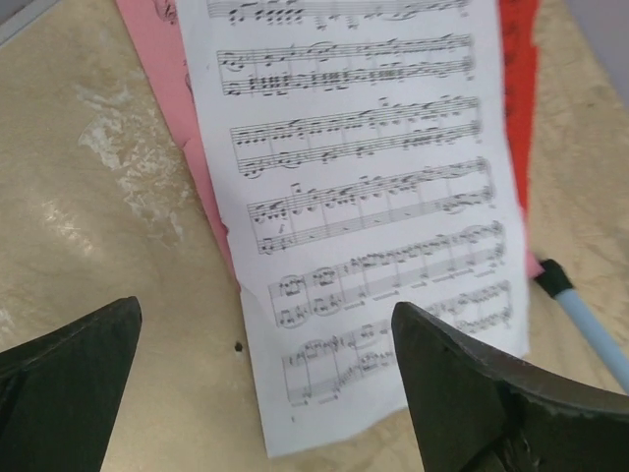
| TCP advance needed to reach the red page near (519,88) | 0.201 metres. |
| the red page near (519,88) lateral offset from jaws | Right: 0.174 metres. |
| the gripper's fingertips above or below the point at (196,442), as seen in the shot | Above. |
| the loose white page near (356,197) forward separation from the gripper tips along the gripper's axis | 0.109 metres. |
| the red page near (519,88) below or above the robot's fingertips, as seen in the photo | Above. |
